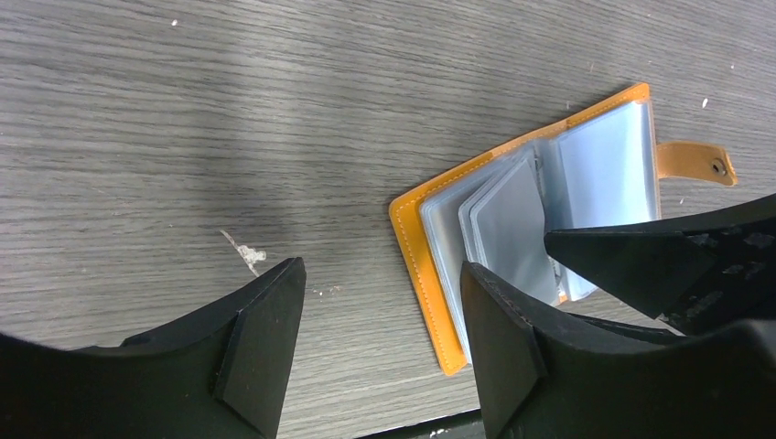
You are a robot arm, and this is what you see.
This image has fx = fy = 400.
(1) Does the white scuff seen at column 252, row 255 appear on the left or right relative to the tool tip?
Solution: I'd say left.
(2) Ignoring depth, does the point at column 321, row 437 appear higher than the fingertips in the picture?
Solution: No.
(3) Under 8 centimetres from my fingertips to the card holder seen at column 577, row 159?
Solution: No.
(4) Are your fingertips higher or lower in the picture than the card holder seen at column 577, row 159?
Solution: The fingertips are lower in the picture.
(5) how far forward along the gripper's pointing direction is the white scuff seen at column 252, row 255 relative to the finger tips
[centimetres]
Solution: The white scuff seen at column 252, row 255 is 0.6 centimetres ahead.
